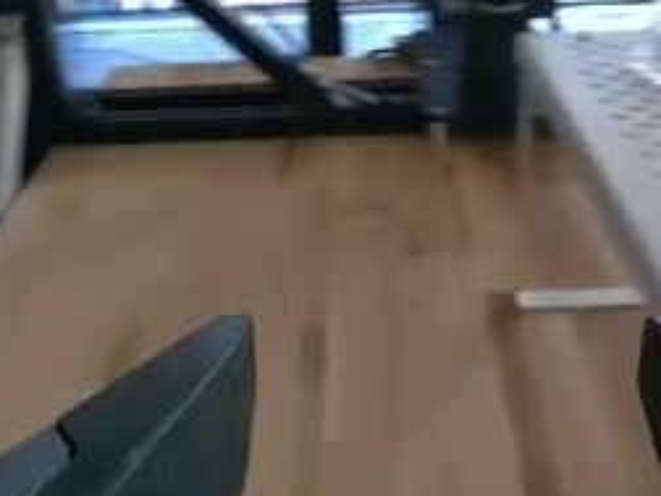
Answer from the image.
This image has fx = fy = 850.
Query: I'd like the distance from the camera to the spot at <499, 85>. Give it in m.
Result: 0.655 m
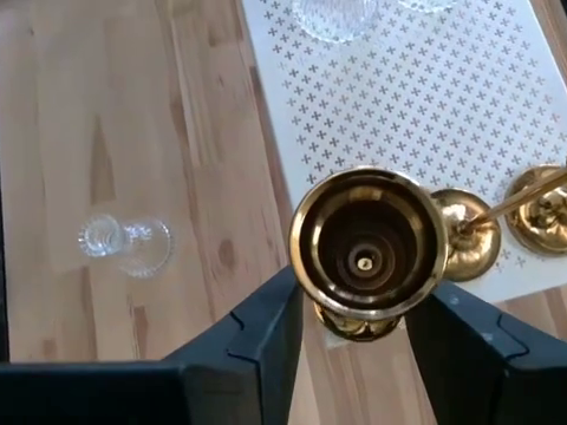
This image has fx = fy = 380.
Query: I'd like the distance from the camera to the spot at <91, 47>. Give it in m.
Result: 0.514 m
